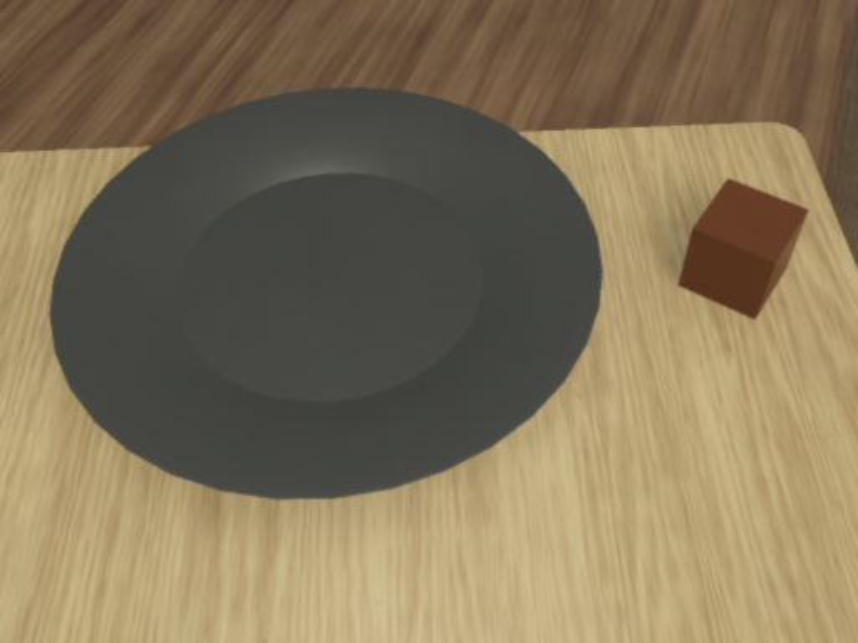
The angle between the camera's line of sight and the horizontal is 51 deg.
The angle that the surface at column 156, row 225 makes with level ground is 15 deg.
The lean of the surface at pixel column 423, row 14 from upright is 90 deg.
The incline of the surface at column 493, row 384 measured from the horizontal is 11 deg.
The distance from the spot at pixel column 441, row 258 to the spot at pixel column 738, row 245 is 11.4 centimeters.
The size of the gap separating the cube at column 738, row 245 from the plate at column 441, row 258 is 3.2 centimeters.
